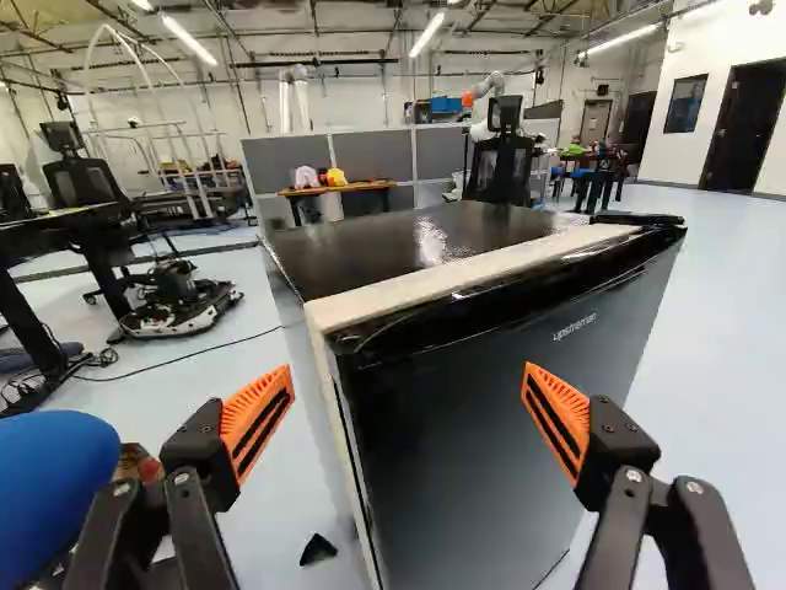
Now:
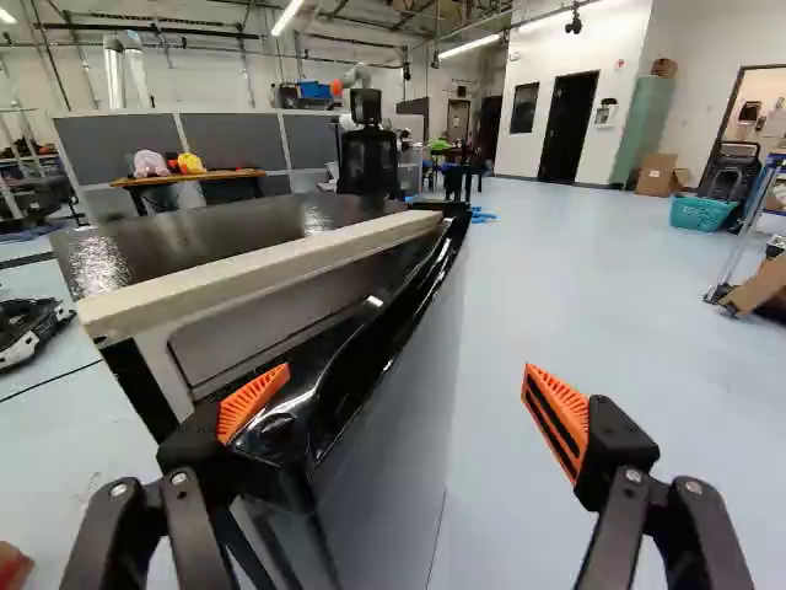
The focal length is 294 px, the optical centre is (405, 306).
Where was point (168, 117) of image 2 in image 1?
[323, 137]
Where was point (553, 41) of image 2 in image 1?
[730, 25]
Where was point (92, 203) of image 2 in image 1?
[262, 209]
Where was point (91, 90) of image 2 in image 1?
[265, 117]
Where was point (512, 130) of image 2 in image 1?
[667, 130]
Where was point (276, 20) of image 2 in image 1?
[415, 42]
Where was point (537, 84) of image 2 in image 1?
[705, 76]
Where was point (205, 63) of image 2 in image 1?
[352, 89]
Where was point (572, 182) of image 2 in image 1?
[750, 191]
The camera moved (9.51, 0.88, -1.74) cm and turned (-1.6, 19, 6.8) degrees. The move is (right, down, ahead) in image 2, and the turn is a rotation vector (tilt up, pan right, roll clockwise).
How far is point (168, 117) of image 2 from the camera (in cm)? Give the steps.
In image 1: (323, 137)
Lens distortion: small
With the camera's turn undone = (323, 137) rotated by (1.6, -19, -6.8) degrees = (173, 113)
Disparity in x = 173 − 168 = 5 px, too small to triangulate
Estimated depth ≈ 229.9 cm
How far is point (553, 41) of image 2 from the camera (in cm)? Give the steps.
In image 1: (730, 25)
Lens distortion: too large to triangulate
Estimated depth ≈ 559.6 cm
